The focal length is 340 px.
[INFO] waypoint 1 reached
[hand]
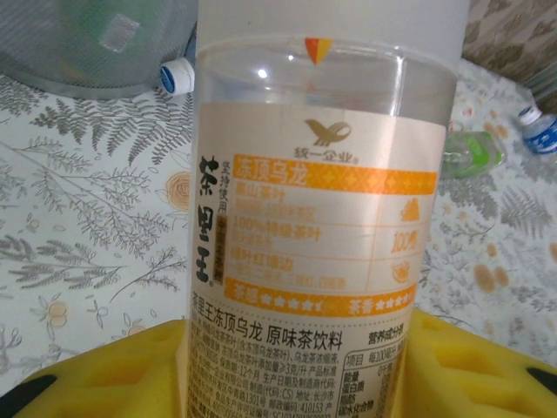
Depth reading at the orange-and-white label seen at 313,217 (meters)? 0.060 m
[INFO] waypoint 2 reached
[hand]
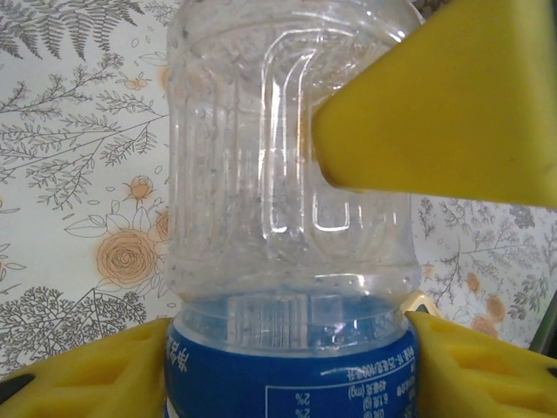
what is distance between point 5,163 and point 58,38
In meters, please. 0.123 m
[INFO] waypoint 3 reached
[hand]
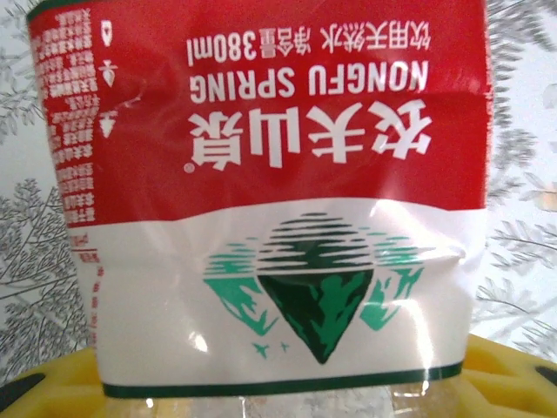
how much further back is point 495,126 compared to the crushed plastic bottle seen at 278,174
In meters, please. 0.097 m
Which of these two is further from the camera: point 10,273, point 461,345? Point 10,273
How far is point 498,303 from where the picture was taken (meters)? 0.146 m
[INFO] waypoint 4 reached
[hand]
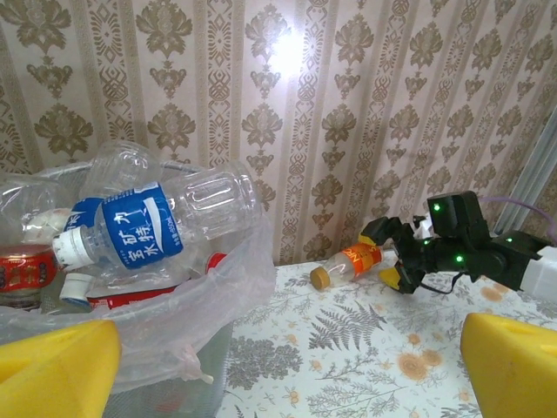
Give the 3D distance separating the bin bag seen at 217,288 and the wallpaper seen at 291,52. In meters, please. 0.391 m
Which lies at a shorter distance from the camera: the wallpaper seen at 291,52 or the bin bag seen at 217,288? The bin bag
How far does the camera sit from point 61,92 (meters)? 0.436 m
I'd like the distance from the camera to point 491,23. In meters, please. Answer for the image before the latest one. 0.158 m
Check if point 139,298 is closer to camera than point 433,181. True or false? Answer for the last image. True
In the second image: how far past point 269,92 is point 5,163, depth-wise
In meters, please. 0.164 m
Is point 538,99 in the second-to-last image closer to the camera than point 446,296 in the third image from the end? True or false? True
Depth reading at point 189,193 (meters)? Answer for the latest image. 0.270 m
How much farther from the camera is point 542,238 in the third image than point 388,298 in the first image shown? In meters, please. 0.083 m
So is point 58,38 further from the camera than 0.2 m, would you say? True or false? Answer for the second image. True
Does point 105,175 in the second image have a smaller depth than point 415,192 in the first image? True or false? False
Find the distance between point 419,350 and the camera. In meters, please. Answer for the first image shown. 0.070 m
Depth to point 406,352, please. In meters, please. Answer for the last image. 0.551 m
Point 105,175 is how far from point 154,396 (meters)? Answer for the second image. 0.217 m
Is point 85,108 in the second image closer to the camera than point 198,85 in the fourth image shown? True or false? True
